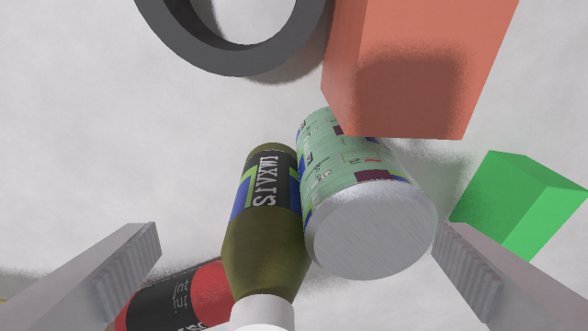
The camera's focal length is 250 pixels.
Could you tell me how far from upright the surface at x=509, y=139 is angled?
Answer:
90°.
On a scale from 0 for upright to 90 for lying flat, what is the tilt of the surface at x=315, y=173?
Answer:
0°.
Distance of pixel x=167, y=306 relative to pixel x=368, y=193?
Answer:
257 millimeters.
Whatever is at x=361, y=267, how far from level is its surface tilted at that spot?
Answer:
0°.
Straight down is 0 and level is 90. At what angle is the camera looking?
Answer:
30°.
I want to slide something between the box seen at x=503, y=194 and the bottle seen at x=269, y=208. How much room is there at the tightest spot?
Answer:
171 millimeters.
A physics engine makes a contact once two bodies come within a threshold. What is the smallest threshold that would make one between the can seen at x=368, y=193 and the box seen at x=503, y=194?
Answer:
117 millimeters.
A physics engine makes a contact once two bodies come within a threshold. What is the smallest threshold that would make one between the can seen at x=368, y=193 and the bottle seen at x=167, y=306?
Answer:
115 millimeters.
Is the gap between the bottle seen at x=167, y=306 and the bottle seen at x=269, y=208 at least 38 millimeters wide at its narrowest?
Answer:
Yes.
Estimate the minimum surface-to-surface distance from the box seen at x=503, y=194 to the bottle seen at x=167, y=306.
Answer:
206 millimeters.
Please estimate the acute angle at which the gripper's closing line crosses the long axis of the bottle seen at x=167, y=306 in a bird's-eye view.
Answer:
25°.
